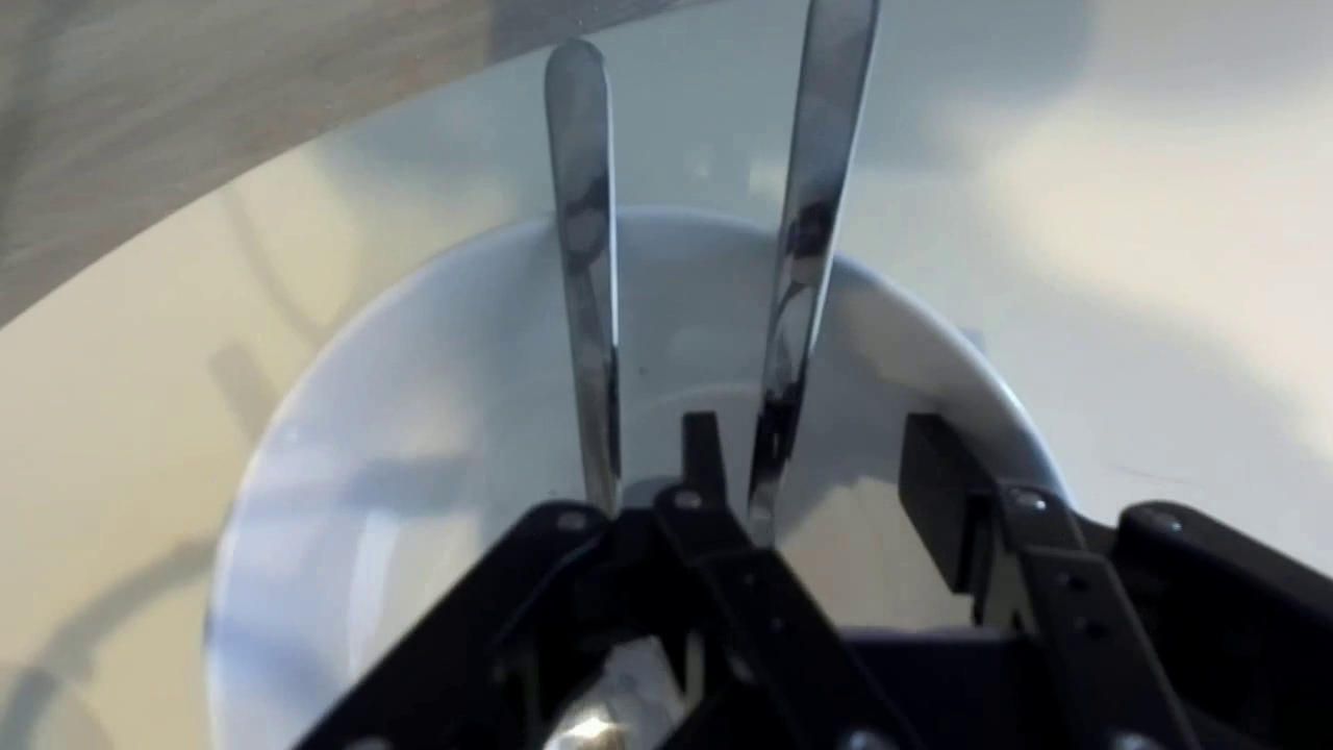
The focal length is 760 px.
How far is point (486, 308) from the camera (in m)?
0.161
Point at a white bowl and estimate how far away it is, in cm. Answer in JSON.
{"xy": [322, 449], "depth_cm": 15.5}
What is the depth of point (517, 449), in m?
0.184
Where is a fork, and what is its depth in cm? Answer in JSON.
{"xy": [804, 251], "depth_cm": 14.0}
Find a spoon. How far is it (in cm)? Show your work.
Location: (592, 280)
Opposite edges: (563, 277), (617, 272)
Size in pixels = sqrt((617 - 563)**2 + (277 - 272)**2) = 54 px
Real size ~ 1.1 cm
Distance = focal length * real size / size in pixels = 760 * 1.1 / 54 = 15.5 cm
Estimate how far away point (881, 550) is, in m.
0.184
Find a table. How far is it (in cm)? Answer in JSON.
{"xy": [134, 345], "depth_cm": 22.4}
